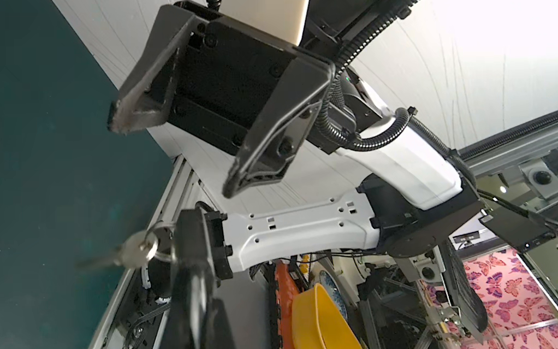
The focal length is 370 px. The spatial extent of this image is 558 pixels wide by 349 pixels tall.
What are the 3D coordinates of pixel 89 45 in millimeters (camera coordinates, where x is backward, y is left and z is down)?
(-682, 396, -252)

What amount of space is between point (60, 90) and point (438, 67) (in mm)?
659

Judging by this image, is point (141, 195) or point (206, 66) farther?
point (141, 195)

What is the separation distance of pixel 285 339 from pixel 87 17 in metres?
0.734

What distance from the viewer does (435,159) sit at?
1.387ft

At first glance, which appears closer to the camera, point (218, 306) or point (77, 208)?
point (218, 306)

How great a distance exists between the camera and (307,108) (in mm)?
182

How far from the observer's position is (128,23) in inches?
26.07

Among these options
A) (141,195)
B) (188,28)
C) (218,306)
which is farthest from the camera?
(141,195)

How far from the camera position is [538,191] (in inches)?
31.04

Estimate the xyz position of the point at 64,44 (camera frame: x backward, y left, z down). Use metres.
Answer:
(-0.566, 0.379, -0.213)

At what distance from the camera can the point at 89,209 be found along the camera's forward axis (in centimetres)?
49.6

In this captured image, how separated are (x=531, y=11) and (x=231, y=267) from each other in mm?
617

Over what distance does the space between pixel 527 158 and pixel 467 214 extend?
397 mm

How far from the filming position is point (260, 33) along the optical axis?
20.7 cm

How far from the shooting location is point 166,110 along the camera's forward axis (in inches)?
8.09

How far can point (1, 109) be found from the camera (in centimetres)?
40.7

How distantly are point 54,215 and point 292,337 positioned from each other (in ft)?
1.763

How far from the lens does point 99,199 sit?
1.713 feet

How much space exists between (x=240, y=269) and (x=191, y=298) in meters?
0.427

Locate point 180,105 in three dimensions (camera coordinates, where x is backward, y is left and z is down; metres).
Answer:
(-0.214, 0.060, -0.039)

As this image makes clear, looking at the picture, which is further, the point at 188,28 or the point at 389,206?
the point at 389,206

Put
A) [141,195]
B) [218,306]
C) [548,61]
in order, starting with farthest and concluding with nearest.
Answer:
[548,61] → [141,195] → [218,306]
